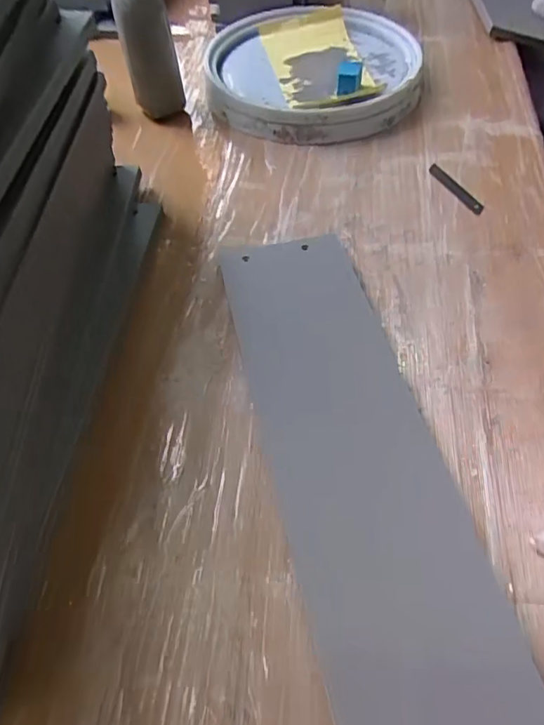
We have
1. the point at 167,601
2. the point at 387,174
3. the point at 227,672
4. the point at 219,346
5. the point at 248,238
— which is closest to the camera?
the point at 227,672

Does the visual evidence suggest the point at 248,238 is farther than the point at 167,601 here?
Yes

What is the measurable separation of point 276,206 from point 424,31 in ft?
2.164

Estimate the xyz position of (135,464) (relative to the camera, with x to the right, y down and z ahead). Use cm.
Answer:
(-11.5, 8.9, 41.2)

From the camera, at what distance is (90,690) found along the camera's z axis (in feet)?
0.990

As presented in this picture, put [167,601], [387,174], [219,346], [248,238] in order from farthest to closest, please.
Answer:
[387,174] → [248,238] → [219,346] → [167,601]

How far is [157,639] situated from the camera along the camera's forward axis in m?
0.316

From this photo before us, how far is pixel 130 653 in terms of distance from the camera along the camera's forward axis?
31.4cm

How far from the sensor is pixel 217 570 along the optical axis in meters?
0.340

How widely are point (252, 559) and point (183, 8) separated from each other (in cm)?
111.8

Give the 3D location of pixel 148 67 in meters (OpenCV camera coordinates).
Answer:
(-0.154, -0.365, 0.705)

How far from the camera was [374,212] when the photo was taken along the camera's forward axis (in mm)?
595

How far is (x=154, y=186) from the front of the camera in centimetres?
64.4

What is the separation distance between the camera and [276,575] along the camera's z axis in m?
0.339

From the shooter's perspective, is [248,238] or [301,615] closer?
[301,615]

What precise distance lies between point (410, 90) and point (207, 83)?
275mm

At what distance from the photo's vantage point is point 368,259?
1.799 feet

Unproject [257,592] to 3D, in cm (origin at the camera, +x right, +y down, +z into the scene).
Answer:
(-1.0, 16.7, 33.1)

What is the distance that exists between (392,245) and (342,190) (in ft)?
0.399

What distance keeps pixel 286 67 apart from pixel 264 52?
0.228ft

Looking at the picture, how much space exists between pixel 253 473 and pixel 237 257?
0.251 metres

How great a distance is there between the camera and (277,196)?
632mm

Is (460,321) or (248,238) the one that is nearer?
(460,321)
